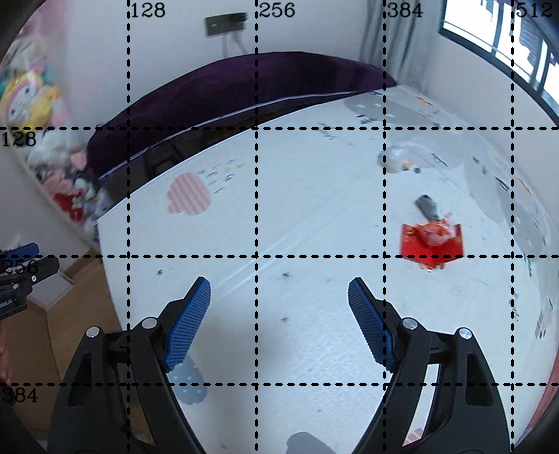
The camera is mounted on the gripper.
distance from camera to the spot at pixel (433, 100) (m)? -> 0.916 meters
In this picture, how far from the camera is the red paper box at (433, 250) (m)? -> 0.381 meters
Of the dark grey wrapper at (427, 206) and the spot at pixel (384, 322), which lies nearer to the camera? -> the spot at pixel (384, 322)
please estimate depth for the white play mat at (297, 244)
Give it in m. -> 0.403 meters
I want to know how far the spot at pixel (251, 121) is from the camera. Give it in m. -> 0.682 meters
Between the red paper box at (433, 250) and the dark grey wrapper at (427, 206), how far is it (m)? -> 0.111 meters
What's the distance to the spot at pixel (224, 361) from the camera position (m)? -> 0.288 meters
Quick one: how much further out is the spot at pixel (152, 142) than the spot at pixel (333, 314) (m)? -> 0.191 meters
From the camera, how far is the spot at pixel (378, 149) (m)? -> 0.560 meters
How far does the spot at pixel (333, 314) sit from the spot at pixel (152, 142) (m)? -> 0.639 meters
